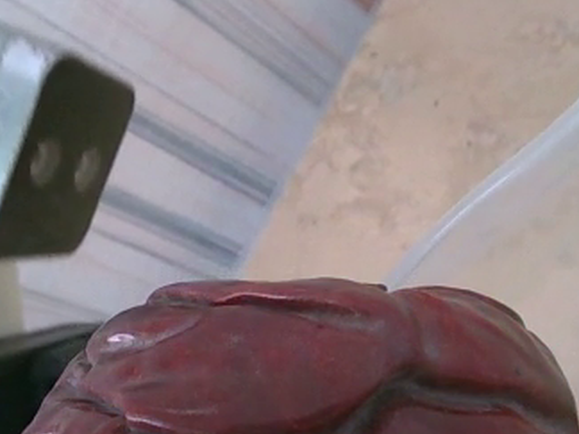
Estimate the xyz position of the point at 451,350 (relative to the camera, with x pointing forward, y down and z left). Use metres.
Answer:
(0.083, 0.016, -0.019)

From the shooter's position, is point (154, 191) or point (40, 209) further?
point (154, 191)

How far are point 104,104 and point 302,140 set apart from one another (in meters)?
0.606

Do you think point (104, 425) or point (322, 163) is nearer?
point (104, 425)

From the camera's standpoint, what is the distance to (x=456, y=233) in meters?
0.514

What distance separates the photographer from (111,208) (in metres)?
0.637

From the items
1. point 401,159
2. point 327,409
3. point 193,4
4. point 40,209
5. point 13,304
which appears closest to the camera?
point 327,409

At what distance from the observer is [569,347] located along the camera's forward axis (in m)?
0.429

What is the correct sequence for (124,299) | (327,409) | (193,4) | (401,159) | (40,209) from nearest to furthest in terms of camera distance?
(327,409) < (40,209) < (401,159) < (193,4) < (124,299)

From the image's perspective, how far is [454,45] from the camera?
0.581 metres

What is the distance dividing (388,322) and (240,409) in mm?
21

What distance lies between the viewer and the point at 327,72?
73.5cm

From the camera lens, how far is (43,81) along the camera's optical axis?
0.122 meters

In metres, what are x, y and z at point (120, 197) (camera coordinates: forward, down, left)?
(0.640, -0.017, 0.154)

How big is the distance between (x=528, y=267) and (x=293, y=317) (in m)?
0.414

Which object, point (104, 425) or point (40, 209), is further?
point (40, 209)

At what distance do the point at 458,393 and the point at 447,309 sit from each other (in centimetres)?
1.3

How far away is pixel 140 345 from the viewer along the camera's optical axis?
8.5 centimetres

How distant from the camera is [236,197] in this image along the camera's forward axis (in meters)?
0.718

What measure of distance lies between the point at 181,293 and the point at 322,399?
0.026 meters

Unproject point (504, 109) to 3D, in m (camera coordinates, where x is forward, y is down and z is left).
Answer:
(0.526, -0.077, -0.156)

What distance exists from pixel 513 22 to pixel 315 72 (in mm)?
226

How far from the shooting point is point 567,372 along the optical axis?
16.67 inches
